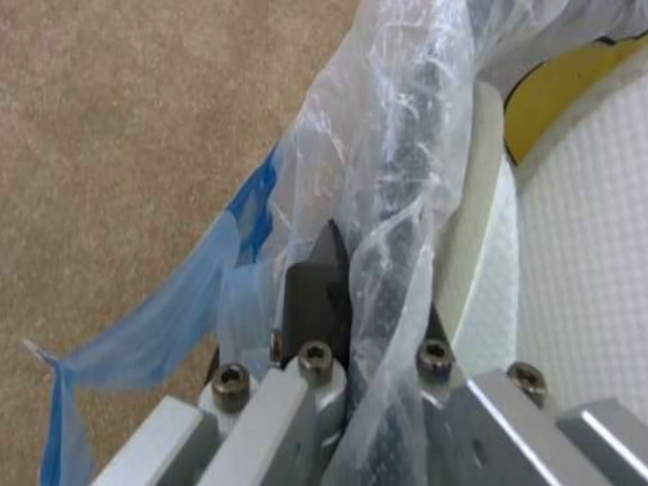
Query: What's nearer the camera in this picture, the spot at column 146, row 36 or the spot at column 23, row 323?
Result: the spot at column 23, row 323
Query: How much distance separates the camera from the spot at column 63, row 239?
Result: approx. 338 millimeters
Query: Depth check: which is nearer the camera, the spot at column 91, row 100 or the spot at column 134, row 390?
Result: the spot at column 134, row 390
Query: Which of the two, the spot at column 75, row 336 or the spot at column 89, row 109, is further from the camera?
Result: the spot at column 89, row 109
